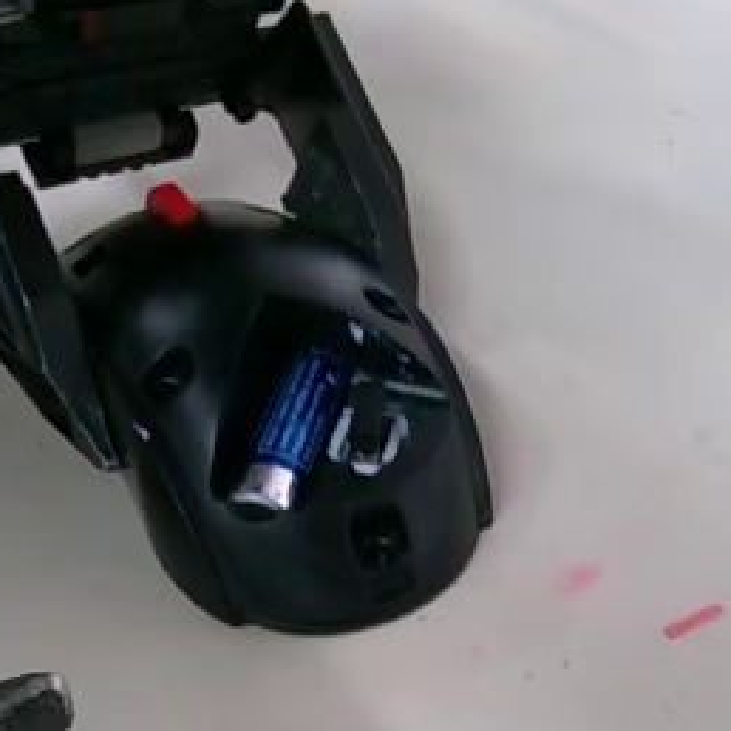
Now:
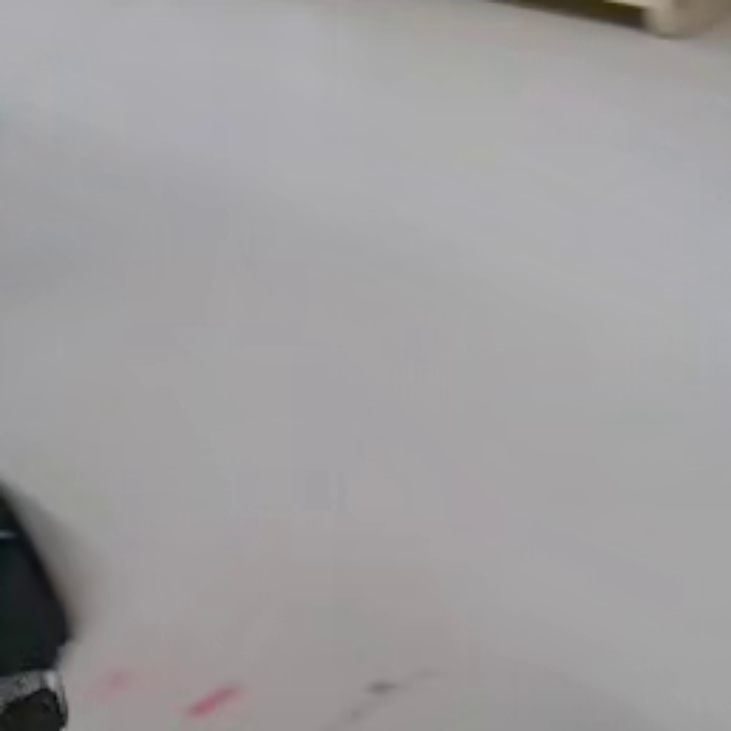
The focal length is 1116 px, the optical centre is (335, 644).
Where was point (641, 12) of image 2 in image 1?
out of view
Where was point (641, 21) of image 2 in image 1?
out of view
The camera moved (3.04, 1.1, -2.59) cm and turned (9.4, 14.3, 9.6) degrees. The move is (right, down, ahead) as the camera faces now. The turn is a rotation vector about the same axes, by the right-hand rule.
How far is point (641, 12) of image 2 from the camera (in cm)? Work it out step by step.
Same point in image 1: out of view, so can't triangulate
Depth by eye ≈ 57.7 cm
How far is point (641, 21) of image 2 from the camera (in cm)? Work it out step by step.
Same point in image 1: out of view, so can't triangulate
Depth by eye ≈ 56.8 cm
